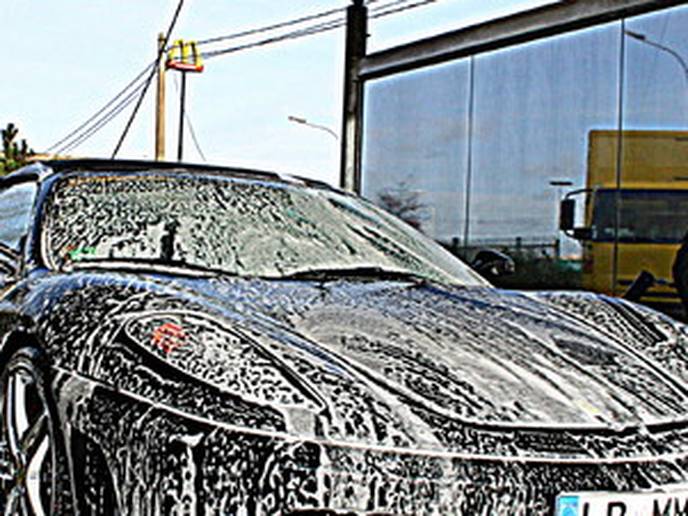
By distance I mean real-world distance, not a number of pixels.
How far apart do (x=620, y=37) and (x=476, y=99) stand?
1.66 meters

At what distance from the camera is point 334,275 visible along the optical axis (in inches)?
162

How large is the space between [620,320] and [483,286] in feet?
1.80

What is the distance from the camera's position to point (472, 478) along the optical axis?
2762mm

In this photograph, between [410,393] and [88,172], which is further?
[88,172]

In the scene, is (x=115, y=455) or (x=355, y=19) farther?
(x=355, y=19)

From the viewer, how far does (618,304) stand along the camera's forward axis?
4.13 meters

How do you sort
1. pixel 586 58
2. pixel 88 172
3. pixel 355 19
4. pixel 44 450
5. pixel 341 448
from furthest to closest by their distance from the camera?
pixel 355 19 > pixel 586 58 > pixel 88 172 > pixel 44 450 > pixel 341 448

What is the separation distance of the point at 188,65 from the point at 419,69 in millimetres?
20882

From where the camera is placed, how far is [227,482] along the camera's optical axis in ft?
8.94

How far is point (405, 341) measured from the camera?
10.8ft

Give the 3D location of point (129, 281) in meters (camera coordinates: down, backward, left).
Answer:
(0.06, -3.46, 0.57)

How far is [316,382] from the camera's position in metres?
2.91

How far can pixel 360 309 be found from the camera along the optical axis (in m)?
3.53

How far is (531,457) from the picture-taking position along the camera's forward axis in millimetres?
2835

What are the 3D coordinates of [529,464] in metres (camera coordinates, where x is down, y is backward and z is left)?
(0.44, -2.82, -0.39)

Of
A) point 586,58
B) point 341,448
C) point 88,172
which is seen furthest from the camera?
point 586,58

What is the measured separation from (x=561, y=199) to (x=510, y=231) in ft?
2.06

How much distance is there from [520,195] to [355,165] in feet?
8.56

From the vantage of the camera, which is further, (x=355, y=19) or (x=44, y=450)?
(x=355, y=19)

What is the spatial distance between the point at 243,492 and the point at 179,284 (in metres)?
0.97

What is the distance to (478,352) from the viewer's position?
3.29 meters

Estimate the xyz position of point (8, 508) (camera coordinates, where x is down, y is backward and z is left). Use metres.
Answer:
(0.68, -3.47, 0.91)
